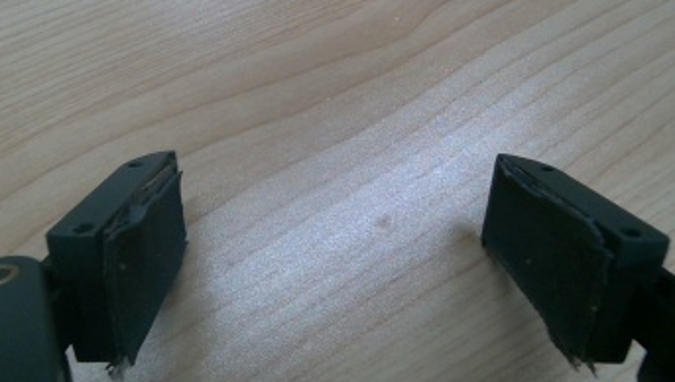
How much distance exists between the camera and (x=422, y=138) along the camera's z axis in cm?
12.0

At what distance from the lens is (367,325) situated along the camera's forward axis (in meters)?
0.099

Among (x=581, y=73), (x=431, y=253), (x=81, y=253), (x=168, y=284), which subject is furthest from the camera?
(x=581, y=73)

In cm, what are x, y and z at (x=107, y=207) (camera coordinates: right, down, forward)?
(-3.8, 0.3, 6.8)

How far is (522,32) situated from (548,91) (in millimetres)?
23

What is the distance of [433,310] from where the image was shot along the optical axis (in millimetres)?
102

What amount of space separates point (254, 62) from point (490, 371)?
0.103m

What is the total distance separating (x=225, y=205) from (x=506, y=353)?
0.075 meters

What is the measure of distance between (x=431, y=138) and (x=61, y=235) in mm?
92

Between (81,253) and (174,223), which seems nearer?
(81,253)

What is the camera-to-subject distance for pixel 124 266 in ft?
0.221

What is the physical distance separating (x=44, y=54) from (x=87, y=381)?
9.6 centimetres

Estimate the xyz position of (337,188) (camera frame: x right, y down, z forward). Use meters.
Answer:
(0.000, -0.001, 0.112)

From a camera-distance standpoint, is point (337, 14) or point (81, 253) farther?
point (337, 14)

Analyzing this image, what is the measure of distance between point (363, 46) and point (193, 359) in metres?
0.099

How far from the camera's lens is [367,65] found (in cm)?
12.8

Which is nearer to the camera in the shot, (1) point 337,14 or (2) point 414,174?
(2) point 414,174

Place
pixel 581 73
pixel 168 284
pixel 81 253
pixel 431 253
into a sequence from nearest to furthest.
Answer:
pixel 81 253 < pixel 168 284 < pixel 431 253 < pixel 581 73

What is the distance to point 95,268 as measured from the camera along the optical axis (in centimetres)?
6.2

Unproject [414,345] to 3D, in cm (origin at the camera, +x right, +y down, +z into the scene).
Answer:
(1.7, 3.5, 9.8)

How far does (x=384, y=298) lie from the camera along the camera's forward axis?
4.03 inches

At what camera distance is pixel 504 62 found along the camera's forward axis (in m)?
0.133

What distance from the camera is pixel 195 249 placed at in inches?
4.04
